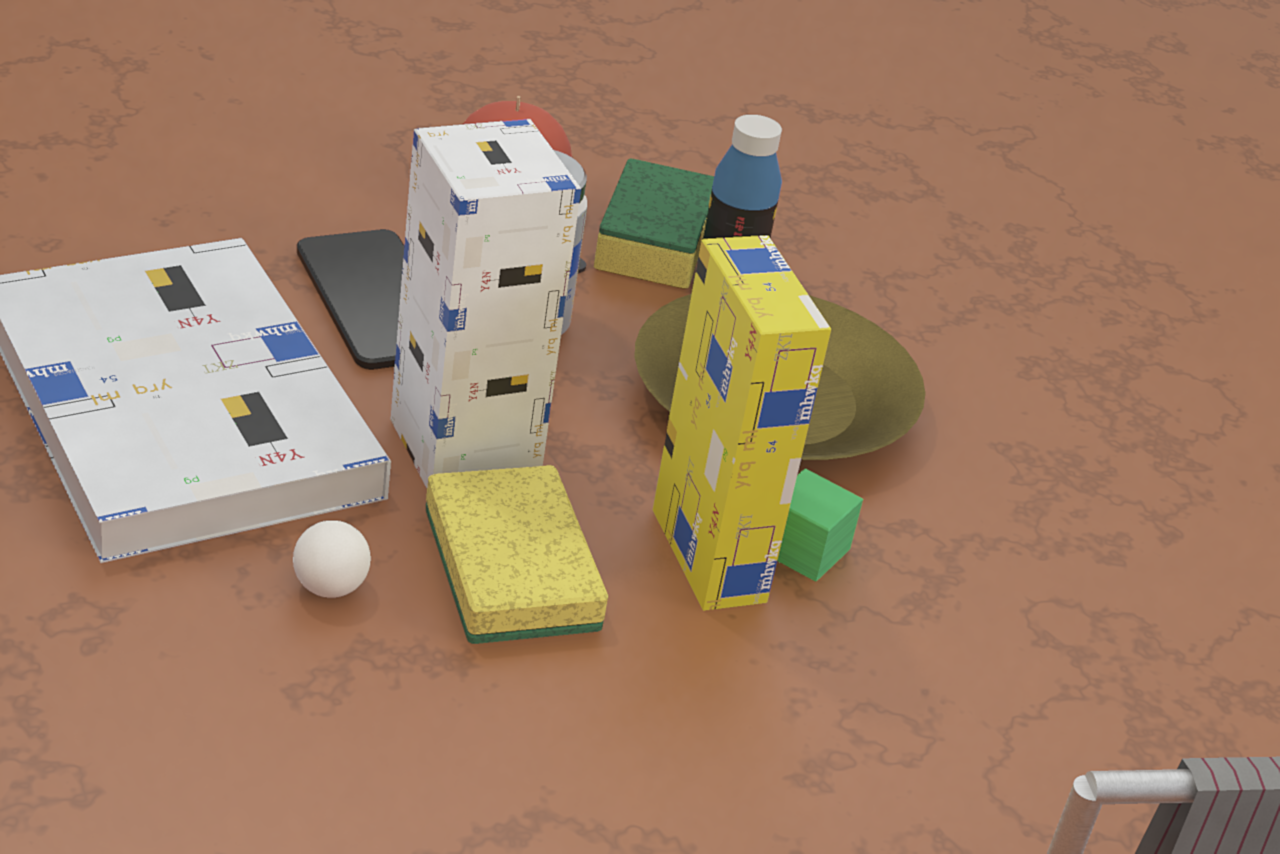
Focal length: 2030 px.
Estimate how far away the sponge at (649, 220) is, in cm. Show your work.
Actual size ≈ 6.7 cm
Endpoints: (606, 211), (703, 233)
Apparent size = √((703 − 606)² + (233 − 211)²) = 99 px
Distance from the camera = focal length × actual size / apparent size = 2030 × 6.7 / 99 = 137.4 cm
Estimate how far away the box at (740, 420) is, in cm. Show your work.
Actual size ≈ 20.0 cm
Endpoints: (706, 609), (773, 244)
Apparent size = √((773 − 706)² + (609 − 244)²) = 371 px
Distance from the camera = focal length × actual size / apparent size = 2030 × 20.0 / 371 = 109.4 cm
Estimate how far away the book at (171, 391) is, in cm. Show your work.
Actual size ≈ 16.4 cm
Endpoints: (34, 422), (321, 358)
Apparent size = √((321 − 34)² + (422 − 358)²) = 294 px
Distance from the camera = focal length × actual size / apparent size = 2030 × 16.4 / 294 = 113.2 cm
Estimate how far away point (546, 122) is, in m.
1.36
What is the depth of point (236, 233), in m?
1.33
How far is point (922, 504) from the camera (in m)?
1.20
